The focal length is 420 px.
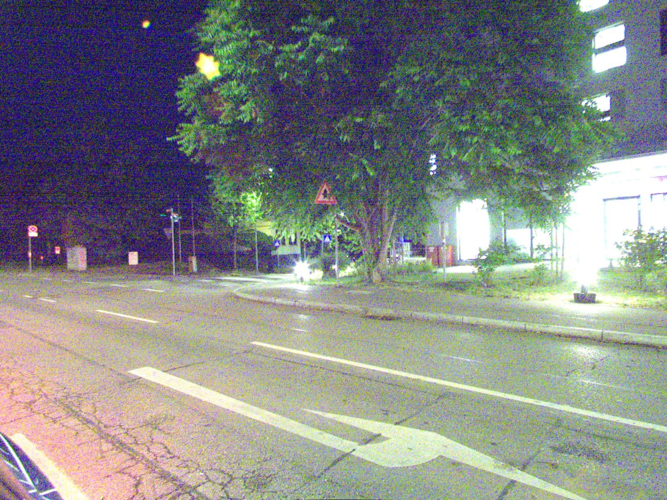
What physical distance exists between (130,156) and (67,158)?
19.0 ft

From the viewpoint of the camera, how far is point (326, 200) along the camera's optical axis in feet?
40.3

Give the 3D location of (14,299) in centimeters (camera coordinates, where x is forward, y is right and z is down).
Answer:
(1329, -997, 152)

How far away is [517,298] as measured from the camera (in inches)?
366

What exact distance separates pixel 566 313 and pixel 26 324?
1037 centimetres

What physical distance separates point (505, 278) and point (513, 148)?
6.89m

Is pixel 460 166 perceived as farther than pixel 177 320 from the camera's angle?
Yes

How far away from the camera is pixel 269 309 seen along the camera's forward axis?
32.5ft

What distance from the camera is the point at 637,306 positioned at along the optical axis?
7.80 m

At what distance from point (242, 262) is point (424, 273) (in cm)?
2318

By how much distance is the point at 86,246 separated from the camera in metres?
29.6

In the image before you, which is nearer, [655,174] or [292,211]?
[292,211]

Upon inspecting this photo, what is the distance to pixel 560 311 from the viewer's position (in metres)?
7.60

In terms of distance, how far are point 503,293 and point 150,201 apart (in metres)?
28.8

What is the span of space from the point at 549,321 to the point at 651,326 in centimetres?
143

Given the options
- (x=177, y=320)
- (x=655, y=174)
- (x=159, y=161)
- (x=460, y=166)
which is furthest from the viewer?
(x=159, y=161)

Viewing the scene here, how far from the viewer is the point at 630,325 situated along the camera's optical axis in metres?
6.38

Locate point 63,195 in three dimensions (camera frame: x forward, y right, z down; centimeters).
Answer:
(2880, -1835, -364)

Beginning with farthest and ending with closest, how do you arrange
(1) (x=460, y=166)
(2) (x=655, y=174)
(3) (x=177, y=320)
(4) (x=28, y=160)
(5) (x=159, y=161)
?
(4) (x=28, y=160), (5) (x=159, y=161), (2) (x=655, y=174), (1) (x=460, y=166), (3) (x=177, y=320)

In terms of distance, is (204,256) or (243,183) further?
(204,256)

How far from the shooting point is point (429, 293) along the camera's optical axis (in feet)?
34.2

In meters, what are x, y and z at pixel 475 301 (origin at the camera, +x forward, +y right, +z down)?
(9.09, 3.13, 1.09)

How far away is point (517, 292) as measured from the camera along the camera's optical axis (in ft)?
33.5
